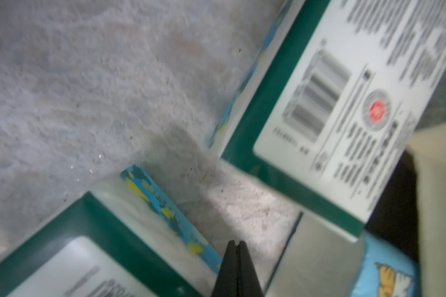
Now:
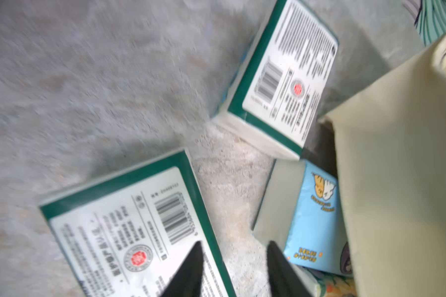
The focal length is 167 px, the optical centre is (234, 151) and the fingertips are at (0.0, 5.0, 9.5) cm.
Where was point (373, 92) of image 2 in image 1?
out of view
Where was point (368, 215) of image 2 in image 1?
out of view
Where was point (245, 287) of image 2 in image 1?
out of view
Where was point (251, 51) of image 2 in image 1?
[284, 28]
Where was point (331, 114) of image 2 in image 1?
[414, 140]
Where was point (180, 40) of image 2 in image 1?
[160, 4]
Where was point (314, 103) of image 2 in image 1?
[404, 137]
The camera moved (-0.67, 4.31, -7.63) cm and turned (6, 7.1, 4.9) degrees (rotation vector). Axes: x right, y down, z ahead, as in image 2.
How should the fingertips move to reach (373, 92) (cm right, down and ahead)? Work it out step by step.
Same point in image 1: out of view, so can't triangulate
Depth by eye: about 20.1 cm
Right of the camera: about 16.8 cm
Down from the camera: about -6.7 cm
Offset = (right, down, depth) - fingertips = (16.8, -6.7, 20.1) - (0.0, 5.0, 9.5) = (16.8, -11.7, 10.6) cm
Is that point where the fingertips would close? no
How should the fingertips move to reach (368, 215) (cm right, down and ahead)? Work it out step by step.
Same point in image 1: out of view, so can't triangulate
Depth by eye: about 16.8 cm
Right of the camera: about 13.5 cm
Down from the camera: about 6.0 cm
Offset = (right, down, depth) - fingertips = (13.5, 6.0, 16.8) - (0.0, 5.0, 9.5) = (13.5, 1.0, 7.3) cm
Is that point where the fingertips would close? no
